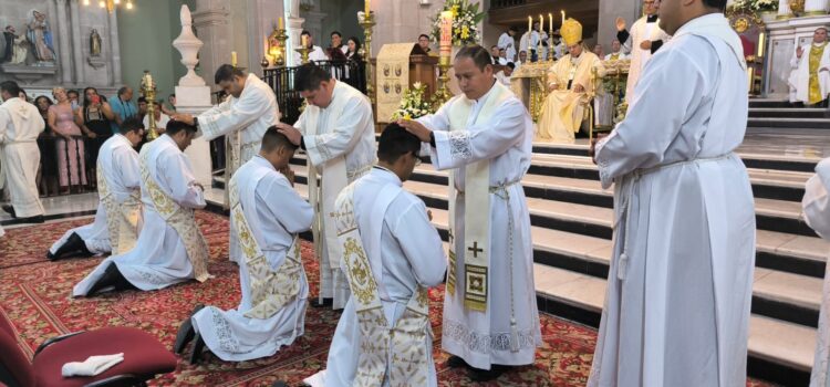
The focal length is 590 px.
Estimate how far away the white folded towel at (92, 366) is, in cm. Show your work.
Edges: (61, 367), (123, 361)
Real size ≈ 25.7 cm
Apparent size = √((123 − 61)² + (367 − 361)²) = 62 px
Depth = focal length × real size ÷ apparent size = 590 × 25.7 ÷ 62 = 244.6 cm
